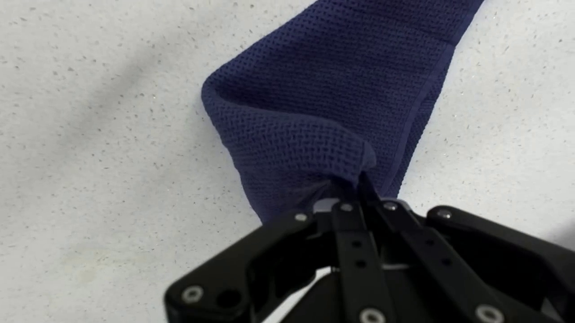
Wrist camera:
Check whether the distance from the camera to the spot at pixel (114, 76) is below 20 centimeters.
Answer: no
What distance is the cloth @ (341, 67) from the camera at in centimetres? Leave out the unit.
Answer: 25
depth of the spot at pixel (307, 101)
Answer in centimetres. Leave out the unit.
Answer: 26
How far does the spot at pixel (487, 185) sit from the cloth @ (341, 67) in centimetres? Leave out the unit.
Answer: 22
Checking: how far is the spot at pixel (15, 85) from my camera right now in centimetres? Leave out the unit.
Answer: 25
